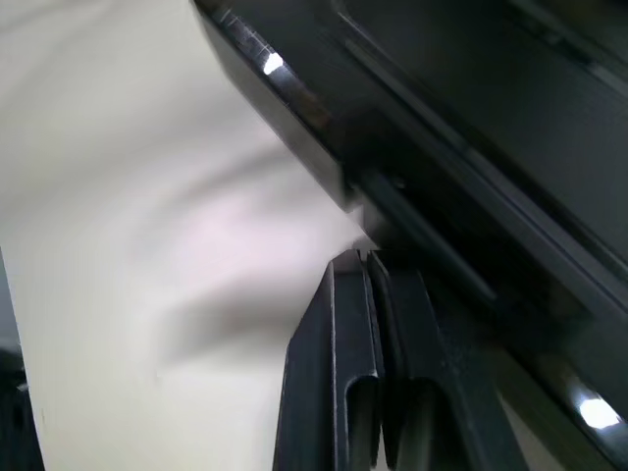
I want the depth gap: how far behind the point at 499,197 is the point at 209,388? Answer in m.
0.030 m
Could you check if the point at 367,448 is closer to the camera than 0.032 m? Answer yes or no.
no
Tell me if the point at 427,202 is beyond 0.033 m from the camera. Answer yes or no.
yes
